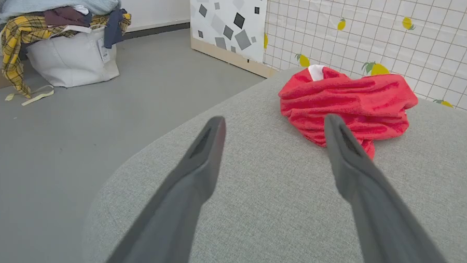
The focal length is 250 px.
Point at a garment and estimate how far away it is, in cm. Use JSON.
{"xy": [350, 105], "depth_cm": 30.1}
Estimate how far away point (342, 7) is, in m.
0.975
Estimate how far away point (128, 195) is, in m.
0.271
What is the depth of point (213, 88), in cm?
123.3
